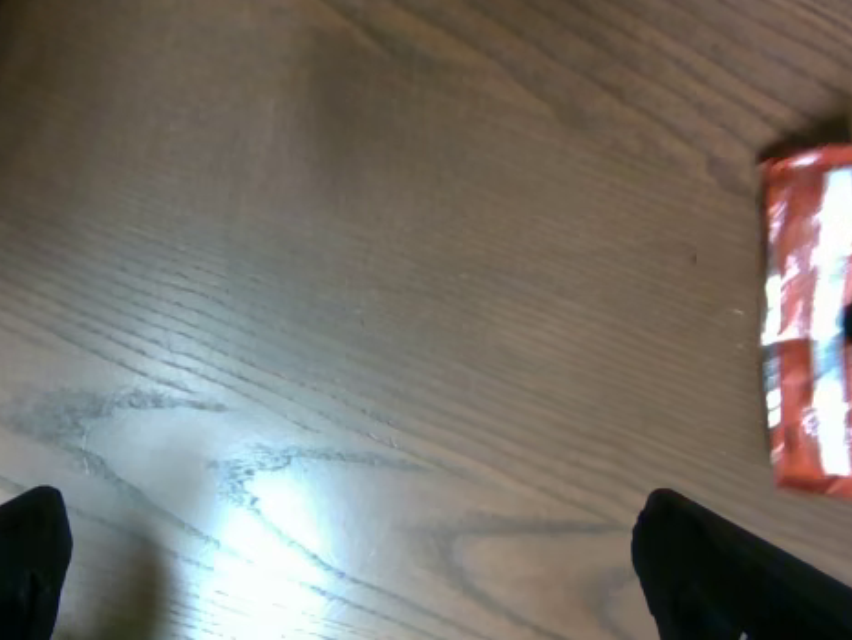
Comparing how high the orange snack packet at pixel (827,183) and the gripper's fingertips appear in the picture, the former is higher.
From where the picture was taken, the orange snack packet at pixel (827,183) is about 27.4 cm away.
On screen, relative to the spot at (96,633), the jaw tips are higher.
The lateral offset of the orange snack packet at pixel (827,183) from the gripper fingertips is 22.3 cm right.
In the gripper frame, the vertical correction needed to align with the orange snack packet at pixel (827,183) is 0.5 cm up.
